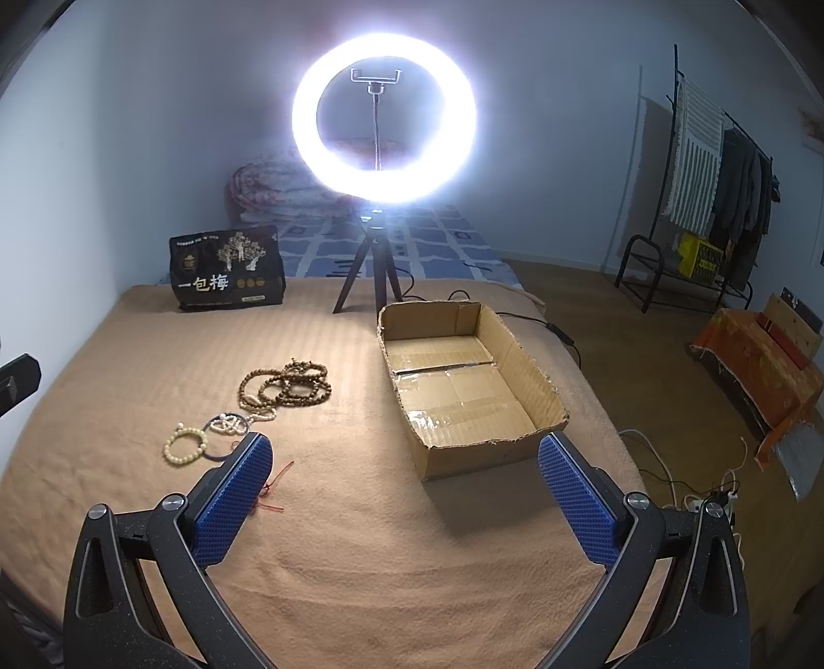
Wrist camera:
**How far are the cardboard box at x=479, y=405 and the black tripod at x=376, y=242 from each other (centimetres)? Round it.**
28

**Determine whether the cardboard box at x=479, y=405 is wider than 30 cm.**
no

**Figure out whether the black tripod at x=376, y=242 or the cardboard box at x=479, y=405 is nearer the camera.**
cardboard box

